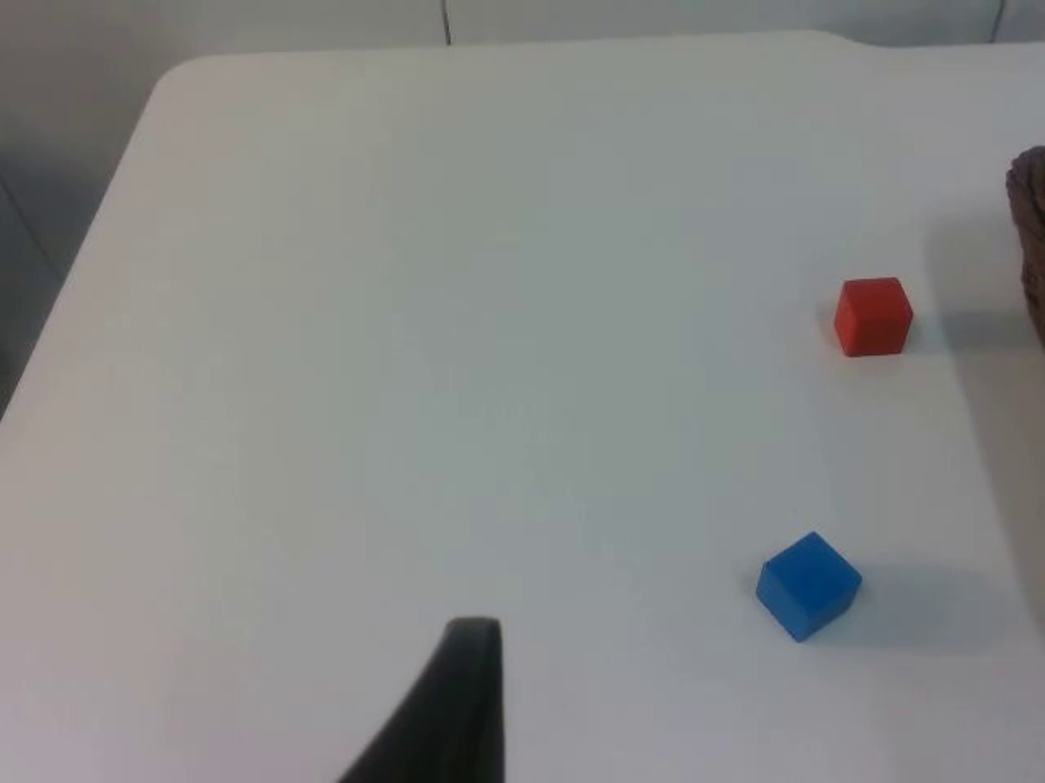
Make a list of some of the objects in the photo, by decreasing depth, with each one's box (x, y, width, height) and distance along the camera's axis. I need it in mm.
red cube: [834, 277, 79, 80], 507 mm
blue cube: [756, 532, 106, 109], 414 mm

